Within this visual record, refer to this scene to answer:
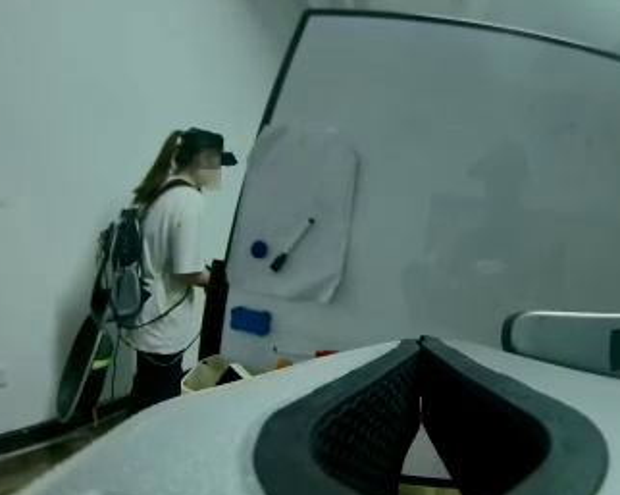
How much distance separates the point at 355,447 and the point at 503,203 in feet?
1.506

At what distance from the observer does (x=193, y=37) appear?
1.624 meters

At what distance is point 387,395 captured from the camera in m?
0.094

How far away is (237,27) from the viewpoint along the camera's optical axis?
1917 mm

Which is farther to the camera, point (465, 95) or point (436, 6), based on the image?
point (436, 6)

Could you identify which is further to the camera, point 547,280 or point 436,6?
point 436,6

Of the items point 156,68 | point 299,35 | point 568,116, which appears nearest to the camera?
point 568,116

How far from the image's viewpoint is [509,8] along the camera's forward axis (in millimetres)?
1611

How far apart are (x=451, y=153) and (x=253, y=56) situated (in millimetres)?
2391

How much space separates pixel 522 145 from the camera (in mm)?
391

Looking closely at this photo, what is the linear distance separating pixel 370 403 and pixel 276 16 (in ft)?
9.936

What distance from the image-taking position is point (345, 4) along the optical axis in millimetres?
2184

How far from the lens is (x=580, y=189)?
0.352m

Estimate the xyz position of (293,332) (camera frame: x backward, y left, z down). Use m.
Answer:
(-0.510, 0.031, 0.143)

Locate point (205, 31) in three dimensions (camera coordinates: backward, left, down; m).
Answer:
(-1.679, 0.792, -1.364)

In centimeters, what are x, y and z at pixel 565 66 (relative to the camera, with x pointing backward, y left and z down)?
(-35.7, -48.9, -35.9)

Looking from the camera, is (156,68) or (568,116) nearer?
(568,116)

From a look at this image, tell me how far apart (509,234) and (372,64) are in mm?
415

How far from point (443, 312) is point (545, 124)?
15.46 inches

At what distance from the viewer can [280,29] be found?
2.364 metres

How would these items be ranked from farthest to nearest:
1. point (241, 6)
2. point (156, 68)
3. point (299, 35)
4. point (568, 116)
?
point (241, 6) → point (156, 68) → point (299, 35) → point (568, 116)

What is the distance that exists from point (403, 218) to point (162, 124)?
1.776 metres

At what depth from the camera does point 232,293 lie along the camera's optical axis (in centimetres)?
55.6
